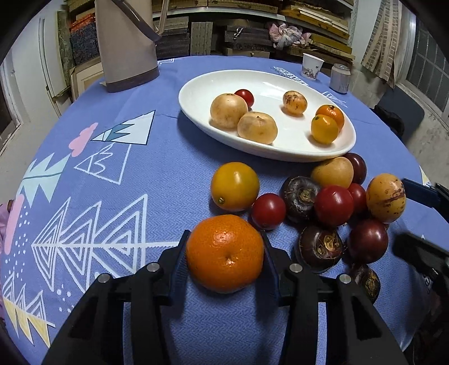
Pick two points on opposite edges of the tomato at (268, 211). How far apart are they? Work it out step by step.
Real span: about 2.6 cm
Edges: (256, 199), (280, 224)
Span in pixels = sqrt((280 - 256)^2 + (224 - 199)^2) = 35 px
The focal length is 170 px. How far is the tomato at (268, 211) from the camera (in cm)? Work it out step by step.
Depth = focal length * real span / span in pixels = 170 * 2.6 / 35 = 12.6 cm
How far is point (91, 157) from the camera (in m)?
0.177
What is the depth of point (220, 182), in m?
0.121
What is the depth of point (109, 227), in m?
0.125
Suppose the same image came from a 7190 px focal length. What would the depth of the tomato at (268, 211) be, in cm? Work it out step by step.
Depth = focal length * real span / span in pixels = 7190 * 2.6 / 35 = 534.1 cm
